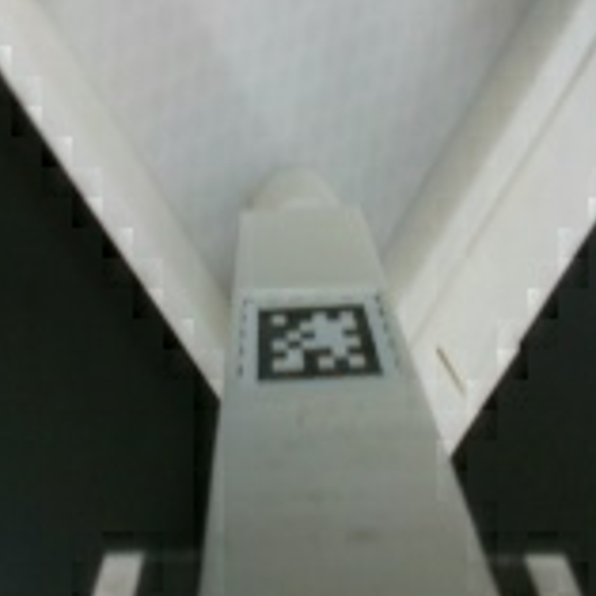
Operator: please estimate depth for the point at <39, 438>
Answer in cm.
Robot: About 18.7 centimetres
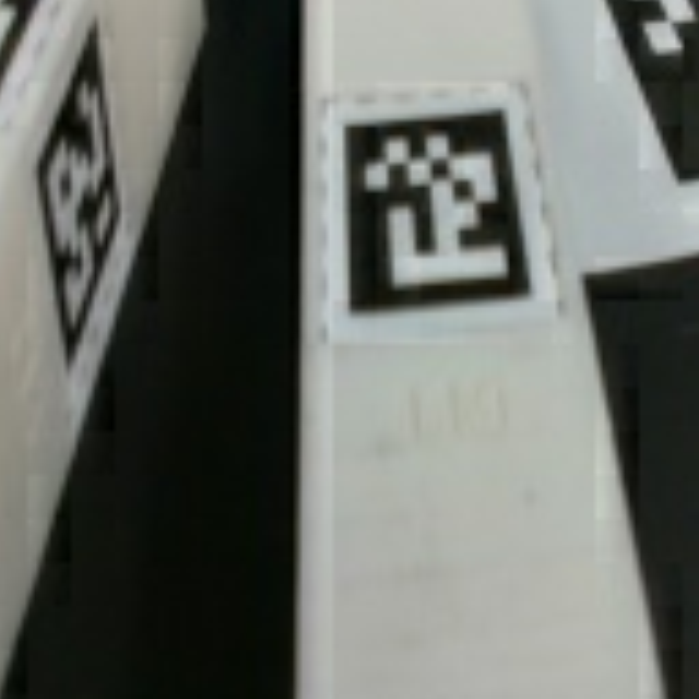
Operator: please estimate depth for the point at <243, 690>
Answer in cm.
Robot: About 10.9 centimetres
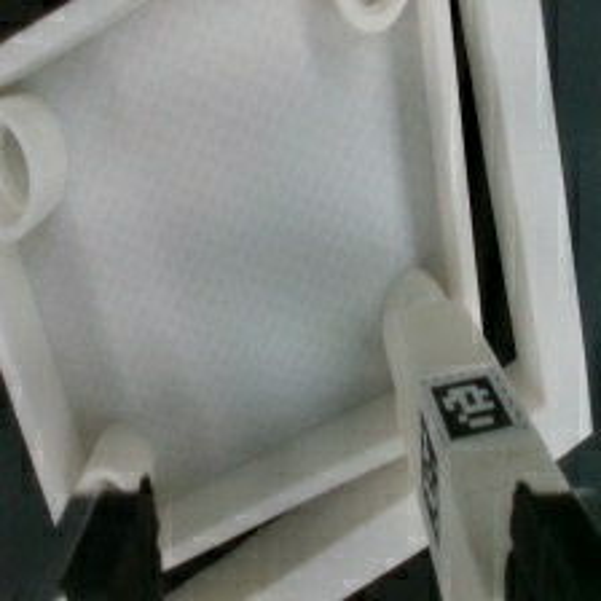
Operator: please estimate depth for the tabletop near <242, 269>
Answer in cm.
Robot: About 21.6 centimetres
